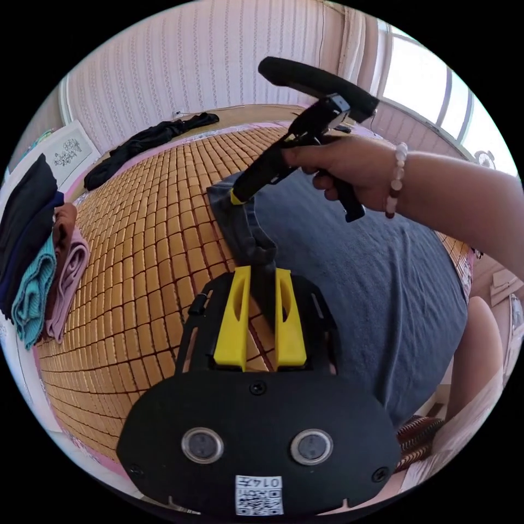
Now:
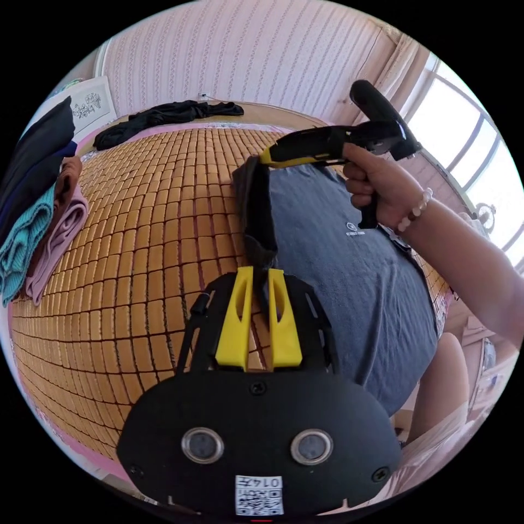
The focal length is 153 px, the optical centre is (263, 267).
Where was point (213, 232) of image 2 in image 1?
[201, 242]
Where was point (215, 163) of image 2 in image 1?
[196, 175]
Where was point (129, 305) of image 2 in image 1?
[135, 328]
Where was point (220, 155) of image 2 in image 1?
[200, 166]
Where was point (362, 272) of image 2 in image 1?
[370, 249]
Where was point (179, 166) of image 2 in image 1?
[163, 187]
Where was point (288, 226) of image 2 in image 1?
[277, 218]
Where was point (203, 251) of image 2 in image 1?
[194, 264]
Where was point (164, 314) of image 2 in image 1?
[165, 331]
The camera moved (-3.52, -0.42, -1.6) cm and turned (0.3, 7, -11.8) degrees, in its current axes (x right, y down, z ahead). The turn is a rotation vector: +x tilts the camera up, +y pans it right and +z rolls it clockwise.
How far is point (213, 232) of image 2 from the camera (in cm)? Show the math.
In image 1: (201, 242)
Lens distortion: small
Corrected for the turn = (201, 242) rotated by (-0.3, -7, 11.8) degrees = (185, 227)
Parallax in x = 185 - 213 = -28 px
Pixels from centre = 185 - 263 = -78 px
Depth = (focal length * move right - pixels from centre * move ahead) / parallax = (153 * (-3.52) - (-78) * (-1.6)) / (-28) = (-538.56 - 124.8) / (-28) = -663.36 / (-28) = 23.7 cm
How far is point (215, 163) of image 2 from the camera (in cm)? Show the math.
In image 1: (196, 175)
Lens distortion: too large to triangulate
Estimated depth ≈ 31.8 cm
